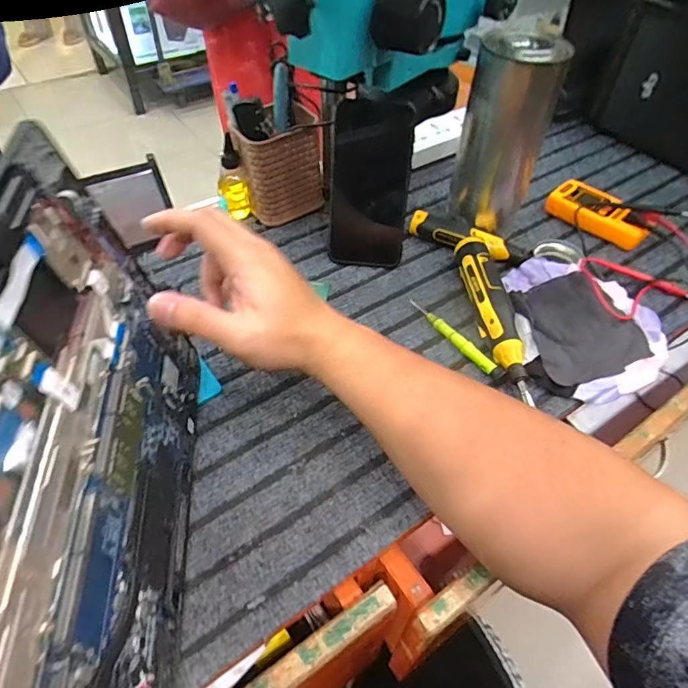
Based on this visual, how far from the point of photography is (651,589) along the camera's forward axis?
26.7 cm

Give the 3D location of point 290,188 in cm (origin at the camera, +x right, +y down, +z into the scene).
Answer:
(-6.3, -18.0, 57.9)

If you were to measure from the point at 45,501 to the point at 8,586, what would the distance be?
4.0 cm

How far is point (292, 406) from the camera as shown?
43.4 cm

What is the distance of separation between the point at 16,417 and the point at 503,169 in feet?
1.678

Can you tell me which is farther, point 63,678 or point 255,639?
point 255,639

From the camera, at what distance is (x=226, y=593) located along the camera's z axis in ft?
1.100

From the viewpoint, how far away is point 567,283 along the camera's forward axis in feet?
1.732

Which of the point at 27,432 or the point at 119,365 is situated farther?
the point at 119,365

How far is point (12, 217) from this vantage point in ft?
0.793

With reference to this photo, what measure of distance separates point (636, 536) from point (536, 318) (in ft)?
0.807

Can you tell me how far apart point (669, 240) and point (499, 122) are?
0.250 meters

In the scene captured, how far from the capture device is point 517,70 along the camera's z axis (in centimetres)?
47.4

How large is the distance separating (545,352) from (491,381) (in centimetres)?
5.8

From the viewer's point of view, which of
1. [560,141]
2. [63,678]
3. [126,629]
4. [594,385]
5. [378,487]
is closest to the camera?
[63,678]

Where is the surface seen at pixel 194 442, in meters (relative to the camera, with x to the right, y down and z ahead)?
(-0.122, 0.080, 0.407)

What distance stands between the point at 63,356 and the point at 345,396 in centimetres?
18.3

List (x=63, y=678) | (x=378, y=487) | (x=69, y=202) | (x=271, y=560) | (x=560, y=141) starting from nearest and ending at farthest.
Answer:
(x=63, y=678) < (x=69, y=202) < (x=271, y=560) < (x=378, y=487) < (x=560, y=141)

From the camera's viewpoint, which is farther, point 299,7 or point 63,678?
point 299,7

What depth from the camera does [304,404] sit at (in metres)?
0.435

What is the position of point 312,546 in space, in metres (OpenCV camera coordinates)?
(-0.022, 0.145, 0.357)

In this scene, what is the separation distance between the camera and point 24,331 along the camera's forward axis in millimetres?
243

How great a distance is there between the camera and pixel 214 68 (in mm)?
1494
